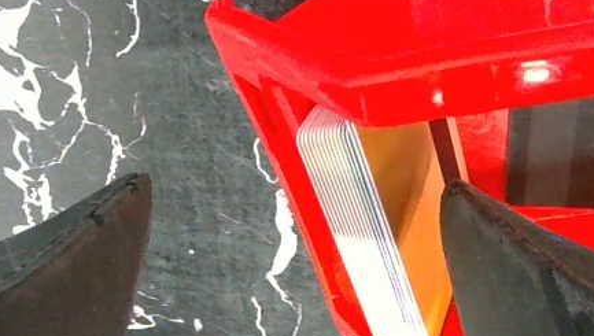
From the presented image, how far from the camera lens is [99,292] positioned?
117mm

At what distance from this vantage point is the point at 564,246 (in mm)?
100

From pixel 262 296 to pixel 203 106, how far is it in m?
0.091

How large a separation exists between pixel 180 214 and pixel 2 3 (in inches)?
3.62

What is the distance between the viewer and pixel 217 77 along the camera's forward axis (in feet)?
0.593

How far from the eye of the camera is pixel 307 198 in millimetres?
140

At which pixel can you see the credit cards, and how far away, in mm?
(369, 244), 145 mm

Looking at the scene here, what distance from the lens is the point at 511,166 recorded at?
0.611ft

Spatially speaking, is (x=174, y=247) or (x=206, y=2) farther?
(x=174, y=247)

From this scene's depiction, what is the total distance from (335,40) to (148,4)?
7.7 cm

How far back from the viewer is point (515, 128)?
0.582 feet

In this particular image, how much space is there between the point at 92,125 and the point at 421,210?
11.1cm

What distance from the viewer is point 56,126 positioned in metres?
0.198

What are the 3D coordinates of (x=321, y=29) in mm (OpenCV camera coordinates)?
(5, -29, 120)

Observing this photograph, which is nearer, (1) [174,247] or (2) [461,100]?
(2) [461,100]

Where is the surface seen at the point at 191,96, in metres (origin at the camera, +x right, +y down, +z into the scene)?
(-0.033, -0.023, 0.186)

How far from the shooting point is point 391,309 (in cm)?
15.8

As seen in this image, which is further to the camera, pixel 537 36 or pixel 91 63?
pixel 91 63
